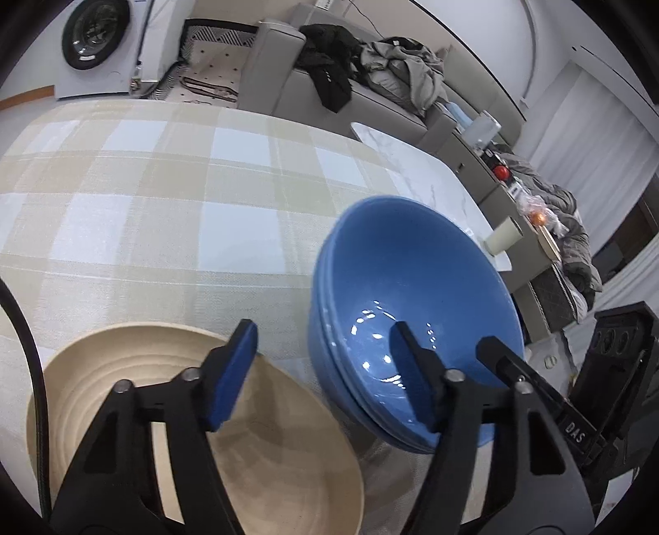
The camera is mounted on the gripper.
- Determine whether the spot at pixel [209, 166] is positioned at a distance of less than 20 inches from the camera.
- yes
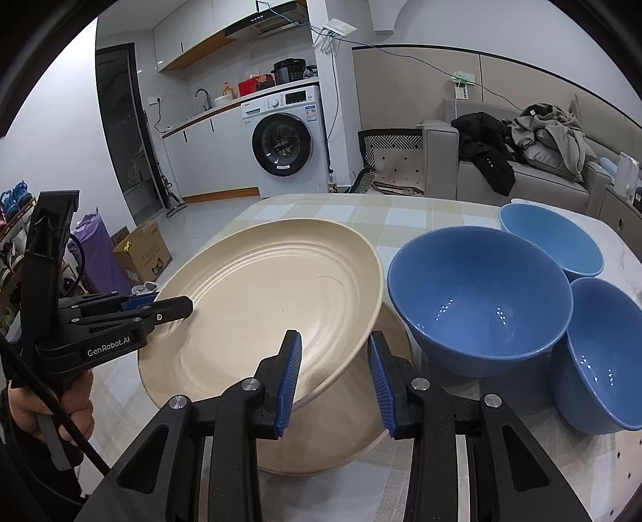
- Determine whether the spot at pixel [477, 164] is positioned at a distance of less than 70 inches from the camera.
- yes
